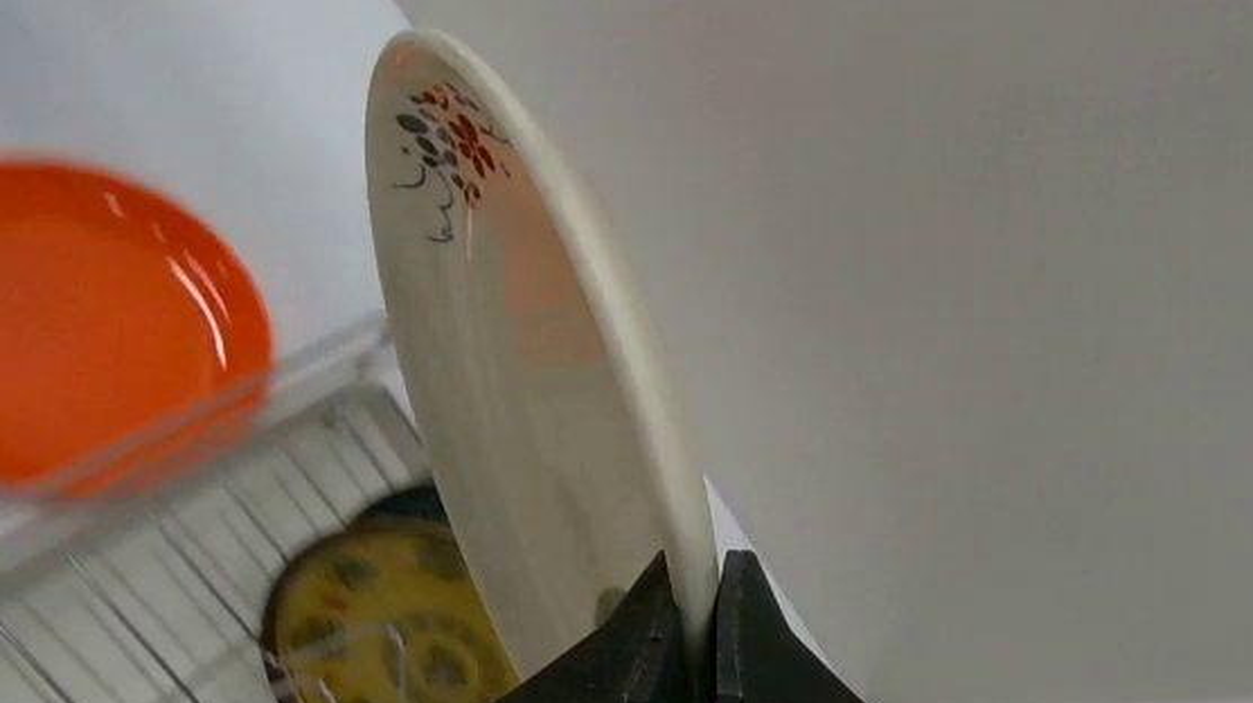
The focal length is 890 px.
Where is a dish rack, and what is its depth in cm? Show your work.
Location: (131, 586)
Edges: (149, 427), (279, 694)
Apparent size = sqrt((279 - 149)^2 + (694 - 427)^2) = 297 px
True size ≈ 13.1 cm
Distance = focal length * true size / apparent size = 890 * 13.1 / 297 = 39.3 cm
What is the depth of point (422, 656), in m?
0.365
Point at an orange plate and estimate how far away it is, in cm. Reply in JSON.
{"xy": [131, 316], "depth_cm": 39.8}
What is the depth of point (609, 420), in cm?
17.7
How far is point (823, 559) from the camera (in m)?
0.654
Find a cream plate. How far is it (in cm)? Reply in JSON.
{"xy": [544, 395], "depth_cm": 19.7}
